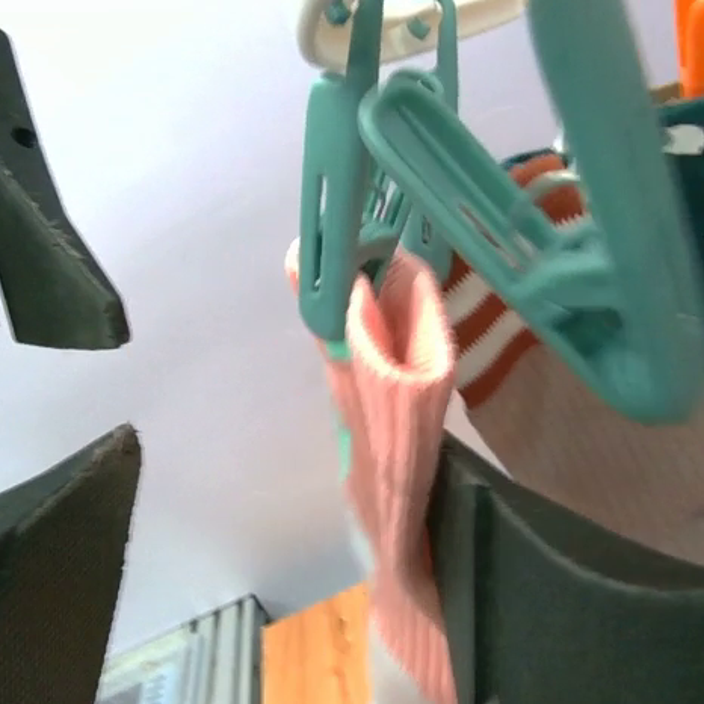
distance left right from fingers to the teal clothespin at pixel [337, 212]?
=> right: 0.012 m
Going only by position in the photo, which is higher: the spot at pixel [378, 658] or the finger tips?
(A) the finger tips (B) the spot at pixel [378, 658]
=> (A) the finger tips
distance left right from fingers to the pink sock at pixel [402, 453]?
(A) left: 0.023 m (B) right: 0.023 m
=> (B) right: 0.023 m
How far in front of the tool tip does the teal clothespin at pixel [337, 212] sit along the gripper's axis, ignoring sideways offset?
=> 0.022 m
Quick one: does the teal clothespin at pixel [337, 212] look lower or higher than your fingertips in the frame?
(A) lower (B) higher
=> (B) higher
